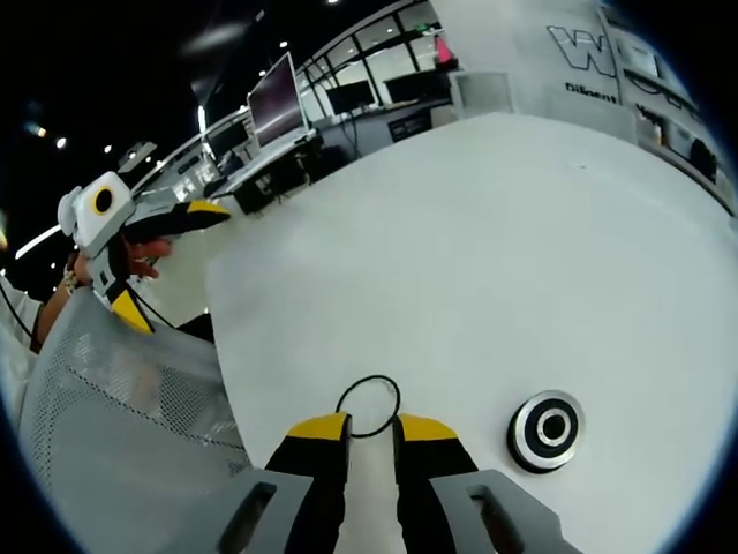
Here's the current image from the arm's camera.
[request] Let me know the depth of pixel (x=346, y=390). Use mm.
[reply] 154 mm
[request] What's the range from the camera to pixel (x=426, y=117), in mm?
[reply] 1763 mm
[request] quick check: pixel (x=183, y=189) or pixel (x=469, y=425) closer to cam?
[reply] pixel (x=469, y=425)
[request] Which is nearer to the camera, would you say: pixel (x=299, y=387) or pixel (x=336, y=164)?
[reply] pixel (x=299, y=387)
